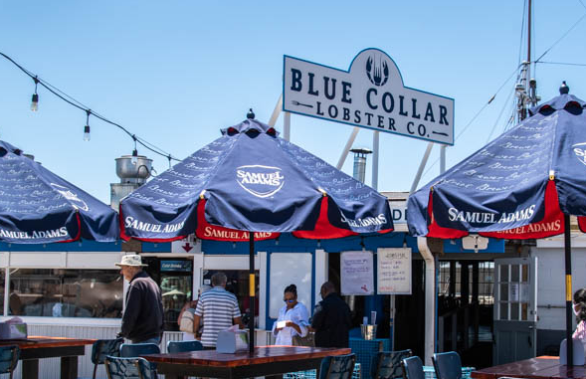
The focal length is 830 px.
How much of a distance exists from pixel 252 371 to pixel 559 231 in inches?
113

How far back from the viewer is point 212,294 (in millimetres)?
10561

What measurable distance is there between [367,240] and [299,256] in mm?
1031

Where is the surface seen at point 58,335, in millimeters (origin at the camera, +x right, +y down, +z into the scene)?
(-3790, 2365, 13547)

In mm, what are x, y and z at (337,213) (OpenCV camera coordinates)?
(340, 182, 6313)

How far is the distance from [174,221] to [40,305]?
8.55 m

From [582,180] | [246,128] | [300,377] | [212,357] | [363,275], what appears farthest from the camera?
[363,275]

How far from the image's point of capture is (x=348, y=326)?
420 inches

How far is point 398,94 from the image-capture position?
41.5ft

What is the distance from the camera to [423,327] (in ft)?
50.2

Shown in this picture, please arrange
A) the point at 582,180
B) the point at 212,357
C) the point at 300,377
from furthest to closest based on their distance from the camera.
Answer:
the point at 300,377 → the point at 212,357 → the point at 582,180

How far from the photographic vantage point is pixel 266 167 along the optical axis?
6.59 m

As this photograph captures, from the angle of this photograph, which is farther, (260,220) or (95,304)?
(95,304)

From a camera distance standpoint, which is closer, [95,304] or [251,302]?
[251,302]

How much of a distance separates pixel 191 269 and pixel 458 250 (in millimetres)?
4142

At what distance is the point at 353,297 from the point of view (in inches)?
508

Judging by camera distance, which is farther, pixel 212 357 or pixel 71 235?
pixel 71 235

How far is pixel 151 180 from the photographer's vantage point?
6810mm

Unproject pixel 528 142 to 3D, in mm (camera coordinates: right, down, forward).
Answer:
(1669, -331, 5859)

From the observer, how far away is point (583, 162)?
538cm

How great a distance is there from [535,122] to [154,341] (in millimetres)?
5303

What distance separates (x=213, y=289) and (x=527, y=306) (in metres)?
5.75

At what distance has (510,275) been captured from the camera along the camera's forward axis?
13814mm
